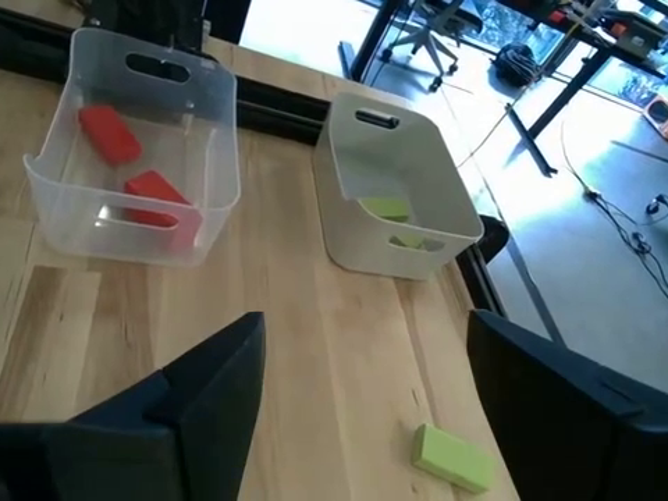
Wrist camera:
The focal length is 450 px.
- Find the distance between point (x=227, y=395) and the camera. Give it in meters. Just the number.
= 0.08
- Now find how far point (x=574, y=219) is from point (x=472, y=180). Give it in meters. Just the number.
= 0.71
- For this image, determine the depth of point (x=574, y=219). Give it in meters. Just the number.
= 2.63
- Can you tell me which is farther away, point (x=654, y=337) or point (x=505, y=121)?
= point (x=505, y=121)
